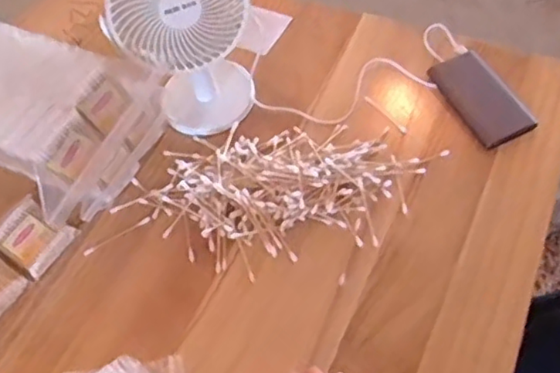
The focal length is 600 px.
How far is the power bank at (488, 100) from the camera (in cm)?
71.6
